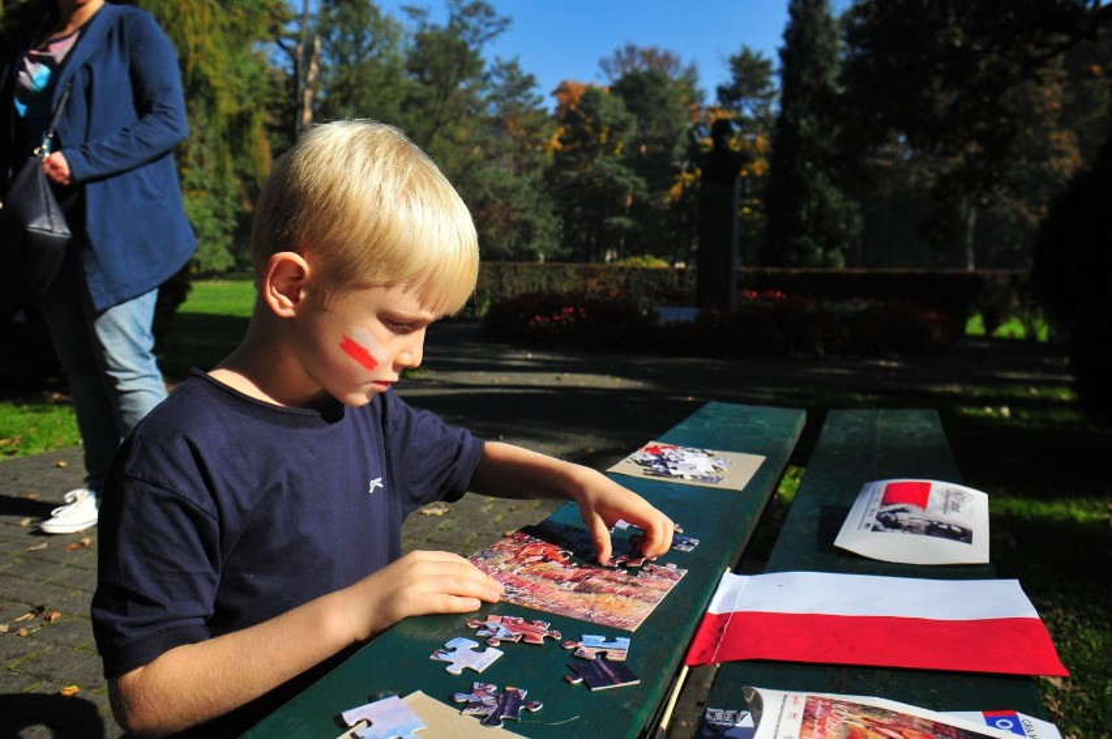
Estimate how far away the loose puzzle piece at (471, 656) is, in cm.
124.3
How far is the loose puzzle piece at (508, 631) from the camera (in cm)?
134.4
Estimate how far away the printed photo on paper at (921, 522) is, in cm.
210.0
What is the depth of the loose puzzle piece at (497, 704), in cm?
112.5
